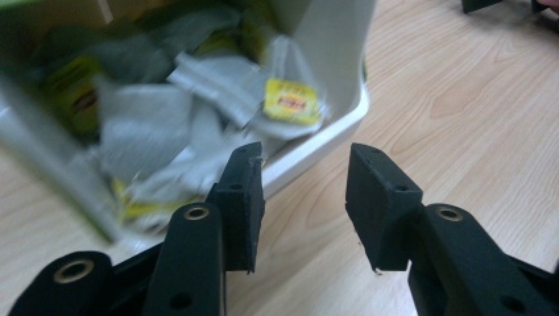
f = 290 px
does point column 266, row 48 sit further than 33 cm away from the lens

no

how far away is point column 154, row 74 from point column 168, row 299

They're about 13.3 cm apart.

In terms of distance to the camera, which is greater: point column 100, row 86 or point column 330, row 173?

Point column 330, row 173, by depth.

